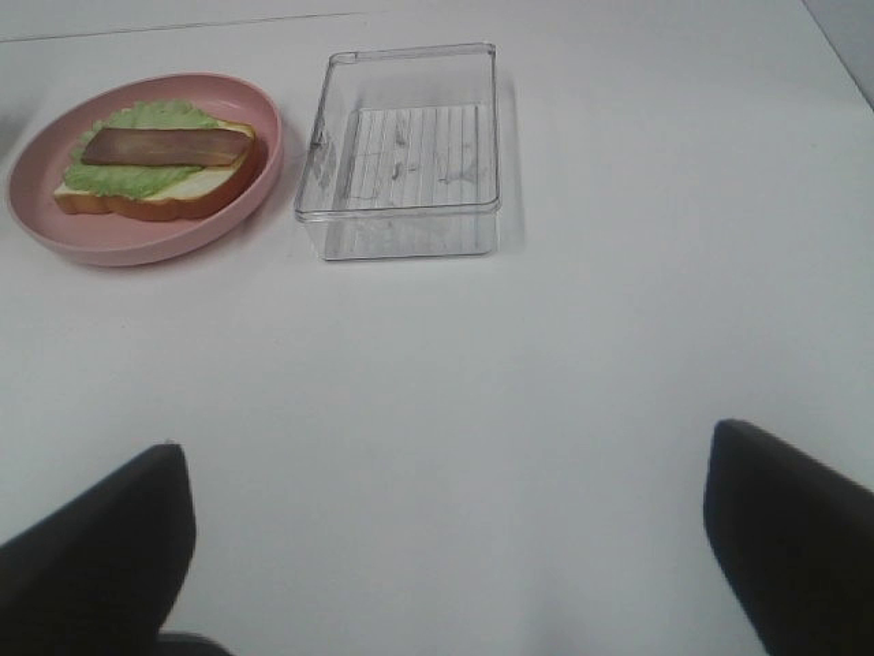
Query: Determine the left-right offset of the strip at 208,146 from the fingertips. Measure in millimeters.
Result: 161 mm left
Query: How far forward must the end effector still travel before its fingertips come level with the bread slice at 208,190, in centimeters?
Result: 38.6 cm
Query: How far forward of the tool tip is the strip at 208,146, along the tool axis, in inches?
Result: 16.5 in
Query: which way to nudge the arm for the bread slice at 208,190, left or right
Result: left
